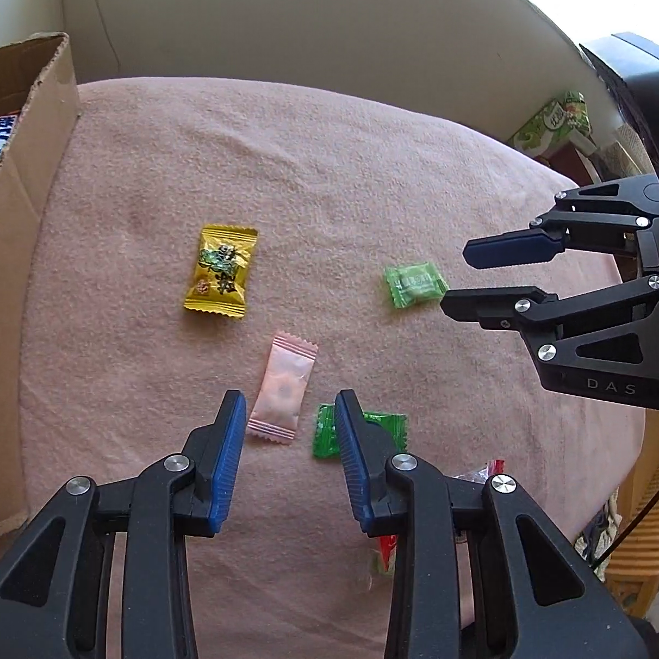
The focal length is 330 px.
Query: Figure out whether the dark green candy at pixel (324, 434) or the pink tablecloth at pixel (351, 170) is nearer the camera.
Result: The dark green candy
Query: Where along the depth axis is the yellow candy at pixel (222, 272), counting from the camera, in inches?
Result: 6 inches
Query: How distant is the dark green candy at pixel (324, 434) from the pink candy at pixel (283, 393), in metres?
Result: 0.03 metres
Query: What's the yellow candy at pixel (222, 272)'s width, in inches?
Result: 1 inch
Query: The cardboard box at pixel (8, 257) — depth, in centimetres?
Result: 10 centimetres
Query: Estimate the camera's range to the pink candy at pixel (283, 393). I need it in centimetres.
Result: 15 centimetres
